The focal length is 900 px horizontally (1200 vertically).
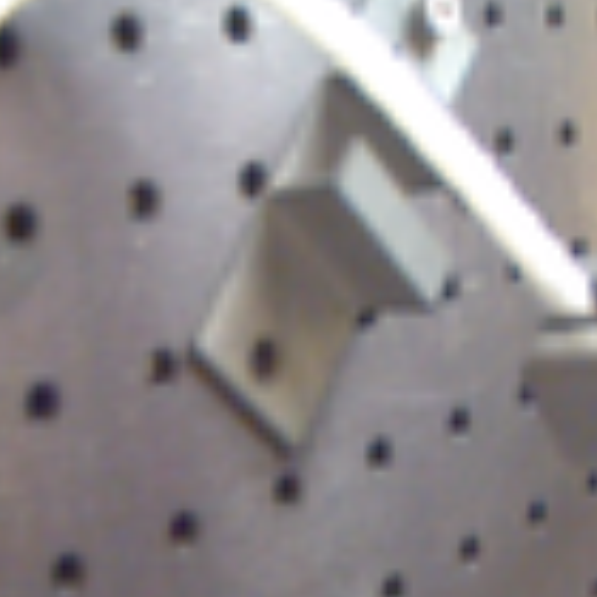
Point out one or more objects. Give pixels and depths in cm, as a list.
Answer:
- fixture (311, 277): 19.1 cm

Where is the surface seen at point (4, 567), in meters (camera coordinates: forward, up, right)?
(0.158, -0.037, -0.055)

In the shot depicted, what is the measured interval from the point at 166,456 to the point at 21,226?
0.150 feet

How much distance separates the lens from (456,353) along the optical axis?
218 mm

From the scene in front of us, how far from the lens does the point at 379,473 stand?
0.673 ft

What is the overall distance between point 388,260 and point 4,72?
78mm

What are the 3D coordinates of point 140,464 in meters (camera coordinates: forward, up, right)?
(0.173, -0.024, -0.031)

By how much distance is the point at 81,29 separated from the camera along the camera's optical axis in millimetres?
167

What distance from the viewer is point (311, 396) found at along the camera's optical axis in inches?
7.50

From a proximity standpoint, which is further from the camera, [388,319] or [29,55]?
[388,319]

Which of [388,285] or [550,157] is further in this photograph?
[550,157]

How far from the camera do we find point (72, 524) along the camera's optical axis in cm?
16.5

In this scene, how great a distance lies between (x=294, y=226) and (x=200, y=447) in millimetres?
39

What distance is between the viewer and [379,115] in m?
0.188

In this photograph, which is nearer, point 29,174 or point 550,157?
point 29,174

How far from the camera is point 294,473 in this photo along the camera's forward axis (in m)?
0.196

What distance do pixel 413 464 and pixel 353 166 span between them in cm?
6.8

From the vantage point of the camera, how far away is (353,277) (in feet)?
0.616
